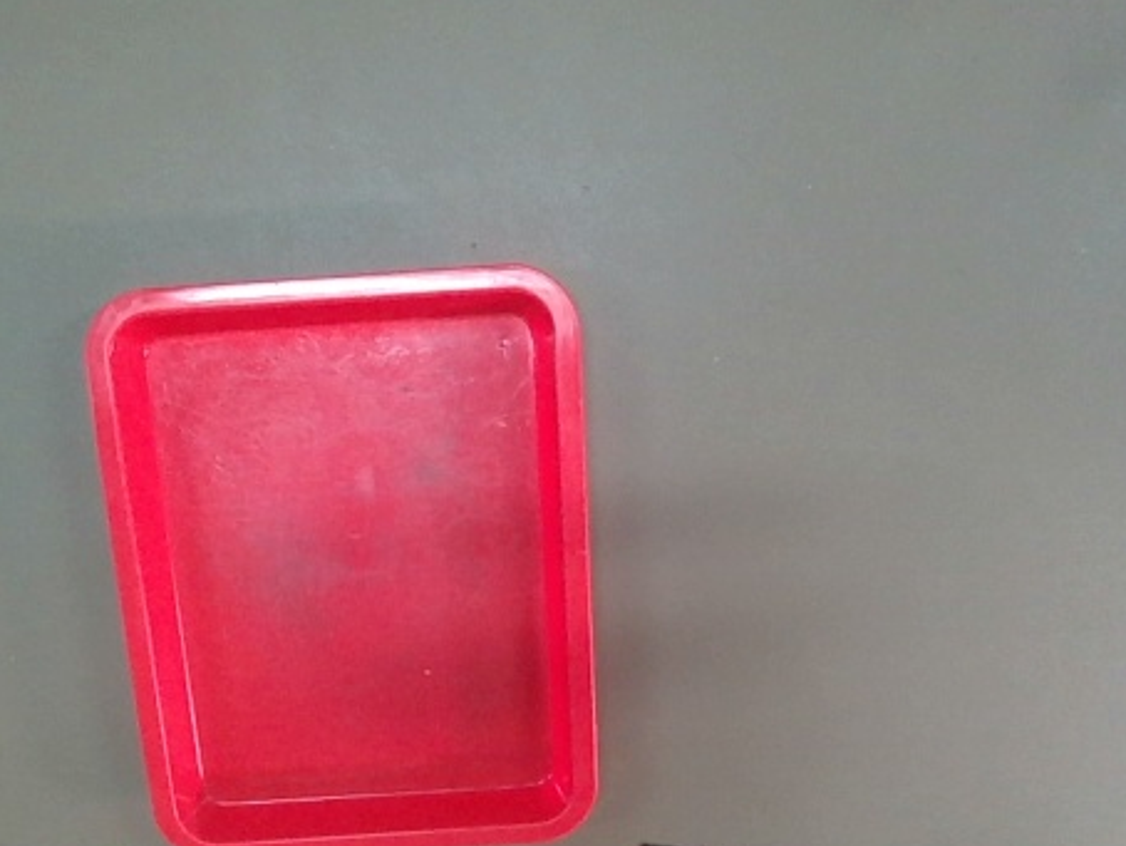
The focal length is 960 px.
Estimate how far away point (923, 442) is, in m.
0.552
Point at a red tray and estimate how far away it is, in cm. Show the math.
Position in the image: (343, 460)
Endpoints: (119, 579), (587, 550)
Apparent span = √((587 - 119)² + (579 - 550)²) = 469 px
Physical span ≈ 26.3 cm
Depth = focal length · physical span / apparent span = 960 · 26.3 / 469 = 53.8 cm
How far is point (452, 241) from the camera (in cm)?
52.6
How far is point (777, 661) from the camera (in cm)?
58.0
